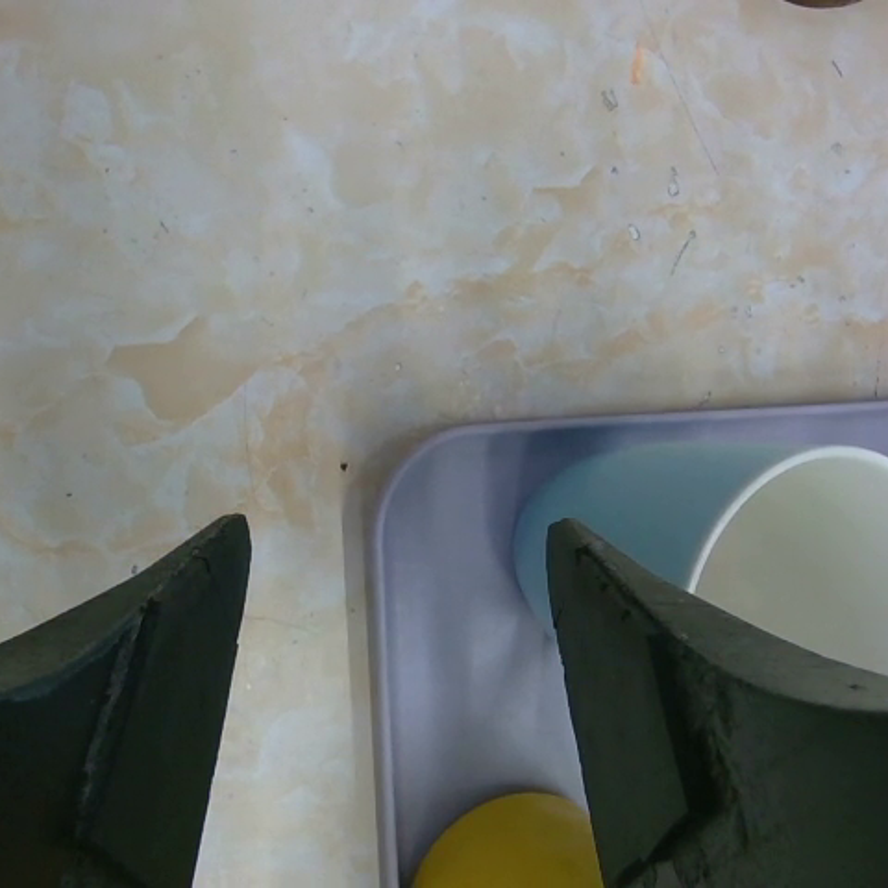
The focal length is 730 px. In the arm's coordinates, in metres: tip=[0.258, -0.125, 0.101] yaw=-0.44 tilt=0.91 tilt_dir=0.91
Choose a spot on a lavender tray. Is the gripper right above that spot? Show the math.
Lavender tray: pixel (468, 692)
Going straight down, the gripper lands at: (327, 507)
Offset right in the image ≈ 0.049 m
Offset up in the image ≈ -0.065 m
Image right, in the arm's axes = (cos(yaw), sin(yaw)) = (cos(-0.44), sin(-0.44)) = (0.905, -0.426)
Image up, in the arm's axes = (-sin(yaw), cos(yaw)) = (0.426, 0.905)
Move = offset right * image right + offset up * image up = 0.049 * (0.905, -0.426) + (-0.065) * (0.426, 0.905) = (0.017, -0.080) m
New position = tip + move = (0.258, -0.125) + (0.017, -0.080) = (0.275, -0.205) m
Distance to move = sqrt(0.017^2 + (-0.080)^2) = 0.082 m
Lined up (within 0.02 m)? 0.082 >= 0.02, so no
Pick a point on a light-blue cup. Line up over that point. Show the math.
Light-blue cup: pixel (822, 544)
Going straight down, the gripper lands at: (327, 507)
Offset right in the image ≈ 0.124 m
Offset up in the image ≈ -0.007 m
Image right, in the arm's axes = (cos(yaw), sin(yaw)) = (cos(-0.44), sin(-0.44)) = (0.905, -0.426)
Image up, in the arm's axes = (-sin(yaw), cos(yaw)) = (0.426, 0.905)
Move = offset right * image right + offset up * image up = 0.124 * (0.905, -0.426) + (-0.007) * (0.426, 0.905) = (0.109, -0.059) m
New position = tip + move = (0.258, -0.125) + (0.109, -0.059) = (0.367, -0.184) m
Distance to move = sqrt(0.109^2 + (-0.059)^2) = 0.124 m
Already lined up (within 0.02 m)? 0.124 >= 0.02, so no
